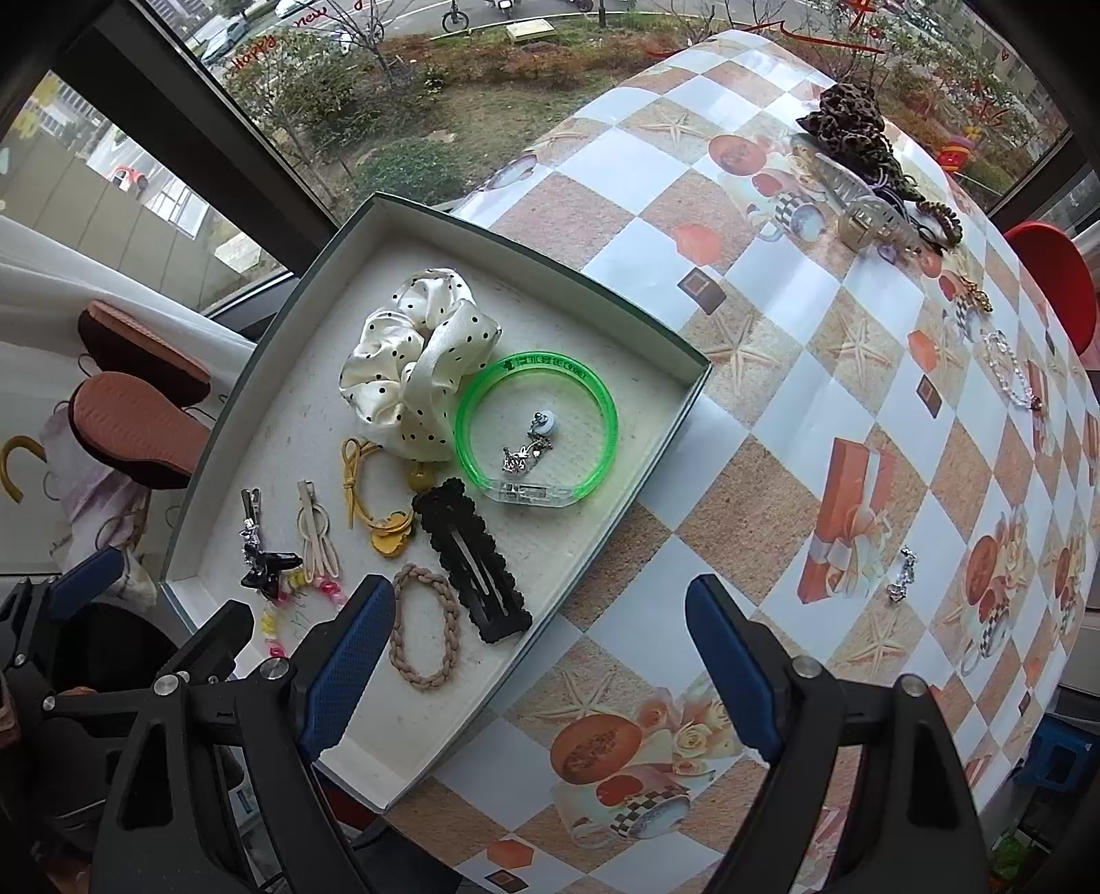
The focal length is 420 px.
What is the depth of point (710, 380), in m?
0.207
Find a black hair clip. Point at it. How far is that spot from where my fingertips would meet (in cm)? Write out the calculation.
Where the fingertips would meet: pixel (542, 586), depth ≈ 12.9 cm
Black hair clip: pixel (471, 560), depth ≈ 19.9 cm
Ahead = object depth − fingertip depth = 19.9 − 12.9 = 7.0 cm
Right of the fingertips ≈ -3.3 cm
Down from the fingertips ≈ 0.7 cm
Straight-line distance = √(ahead² + right² + down²) = √(7.0² + (-3.3)² + 0.7²) = 7.8 cm
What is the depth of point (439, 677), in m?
0.198
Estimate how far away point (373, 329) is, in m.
0.199
